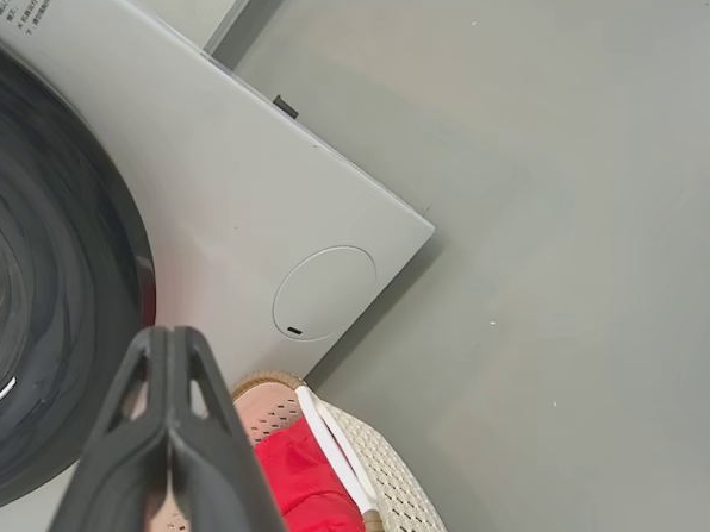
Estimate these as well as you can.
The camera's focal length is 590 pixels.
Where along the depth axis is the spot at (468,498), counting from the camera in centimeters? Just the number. 52.2
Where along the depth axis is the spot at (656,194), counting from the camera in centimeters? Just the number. 55.4
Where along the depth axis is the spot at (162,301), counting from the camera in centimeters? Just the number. 49.9
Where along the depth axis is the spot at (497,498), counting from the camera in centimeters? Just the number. 51.0
